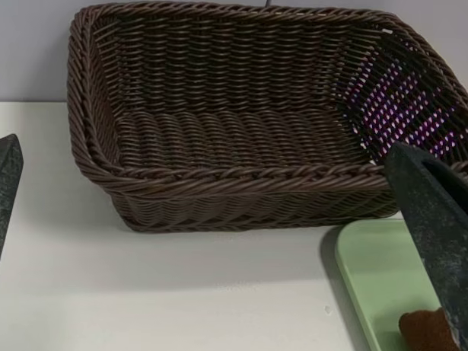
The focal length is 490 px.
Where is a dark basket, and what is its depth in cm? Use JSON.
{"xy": [272, 113], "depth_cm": 47.9}
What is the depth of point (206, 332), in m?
0.330
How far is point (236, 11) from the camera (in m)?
0.417
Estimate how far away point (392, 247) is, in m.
0.389
